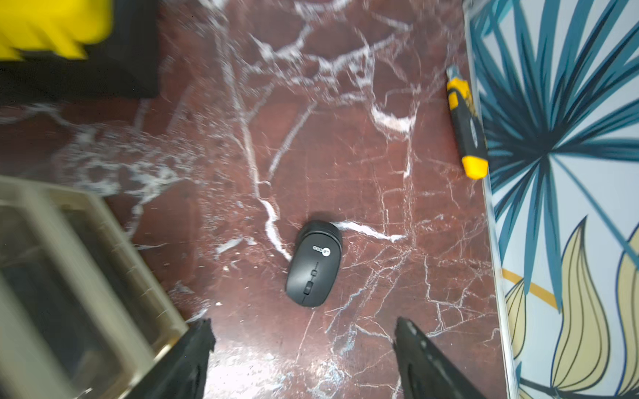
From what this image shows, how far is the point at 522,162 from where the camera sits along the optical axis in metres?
0.381

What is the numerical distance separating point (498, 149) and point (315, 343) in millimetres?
392

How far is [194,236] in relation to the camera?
30.2 cm

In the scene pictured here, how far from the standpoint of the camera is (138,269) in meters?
0.282

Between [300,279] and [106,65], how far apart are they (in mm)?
281

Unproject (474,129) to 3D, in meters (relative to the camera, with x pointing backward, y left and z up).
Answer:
(-0.357, -0.212, 0.091)

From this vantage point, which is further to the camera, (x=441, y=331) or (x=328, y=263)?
(x=441, y=331)

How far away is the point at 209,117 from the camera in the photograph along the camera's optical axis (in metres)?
0.315

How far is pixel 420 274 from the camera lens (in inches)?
13.82

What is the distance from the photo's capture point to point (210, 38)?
323 millimetres

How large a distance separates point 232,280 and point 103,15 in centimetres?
26.8

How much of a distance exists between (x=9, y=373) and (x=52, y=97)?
0.966 ft

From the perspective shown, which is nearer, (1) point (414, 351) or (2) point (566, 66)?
(1) point (414, 351)

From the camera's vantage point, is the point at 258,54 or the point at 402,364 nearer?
the point at 402,364

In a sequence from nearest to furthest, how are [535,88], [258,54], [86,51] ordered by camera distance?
[86,51] → [258,54] → [535,88]

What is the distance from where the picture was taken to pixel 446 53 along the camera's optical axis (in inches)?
15.13

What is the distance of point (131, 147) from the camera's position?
11.62 inches

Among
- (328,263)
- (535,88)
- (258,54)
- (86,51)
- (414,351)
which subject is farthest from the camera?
(535,88)

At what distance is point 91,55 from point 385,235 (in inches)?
13.88

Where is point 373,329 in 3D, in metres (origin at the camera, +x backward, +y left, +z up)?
(-0.334, -0.068, -0.158)

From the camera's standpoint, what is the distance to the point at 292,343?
31.5 cm

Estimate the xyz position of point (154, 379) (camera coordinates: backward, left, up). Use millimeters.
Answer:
(-64, 44, -45)

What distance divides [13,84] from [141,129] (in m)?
0.114
